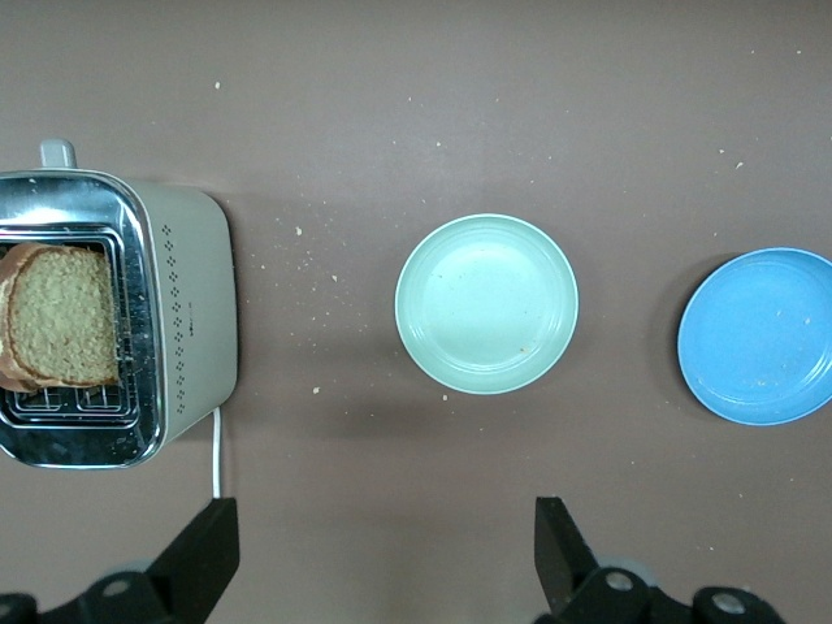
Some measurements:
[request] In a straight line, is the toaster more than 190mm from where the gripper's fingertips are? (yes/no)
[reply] yes
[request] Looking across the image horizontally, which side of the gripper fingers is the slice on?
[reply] left
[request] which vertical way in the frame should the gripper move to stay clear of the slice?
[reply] down
